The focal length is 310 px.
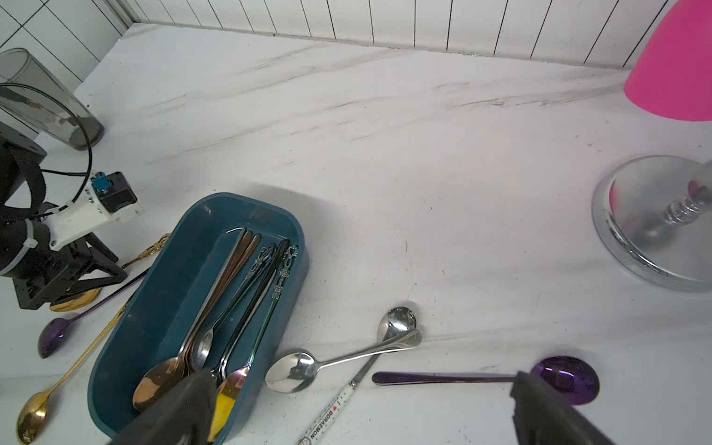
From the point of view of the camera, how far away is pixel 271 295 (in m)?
0.387

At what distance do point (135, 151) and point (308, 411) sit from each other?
484 mm

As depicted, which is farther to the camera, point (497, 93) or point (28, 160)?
point (497, 93)

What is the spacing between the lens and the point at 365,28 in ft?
1.823

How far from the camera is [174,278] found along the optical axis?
0.383 metres

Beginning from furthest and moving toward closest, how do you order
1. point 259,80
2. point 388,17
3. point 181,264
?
point 259,80 > point 388,17 > point 181,264

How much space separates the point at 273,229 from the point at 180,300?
0.138m

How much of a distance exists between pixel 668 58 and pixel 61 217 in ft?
1.890

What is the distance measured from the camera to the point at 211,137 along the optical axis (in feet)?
1.711

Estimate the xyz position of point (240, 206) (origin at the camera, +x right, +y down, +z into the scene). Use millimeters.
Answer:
(-144, -19, 392)

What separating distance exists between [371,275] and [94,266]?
30.9 cm

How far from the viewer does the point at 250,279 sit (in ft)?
1.288

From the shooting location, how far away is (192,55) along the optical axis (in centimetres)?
62.3

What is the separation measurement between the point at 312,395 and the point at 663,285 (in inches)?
15.11

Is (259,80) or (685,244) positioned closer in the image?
(685,244)

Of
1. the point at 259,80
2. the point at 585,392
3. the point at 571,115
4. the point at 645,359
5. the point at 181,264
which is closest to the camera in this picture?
the point at 585,392

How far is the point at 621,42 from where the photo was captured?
429 mm

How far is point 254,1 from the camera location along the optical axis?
0.586 meters

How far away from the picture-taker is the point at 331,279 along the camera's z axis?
1.269 feet

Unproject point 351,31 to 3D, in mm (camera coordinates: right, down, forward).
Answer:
(-8, -329, 569)

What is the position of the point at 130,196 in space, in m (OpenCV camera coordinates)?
(-0.241, -0.026, 0.340)

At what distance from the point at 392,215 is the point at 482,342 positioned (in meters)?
0.171

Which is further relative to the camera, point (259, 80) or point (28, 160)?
point (259, 80)
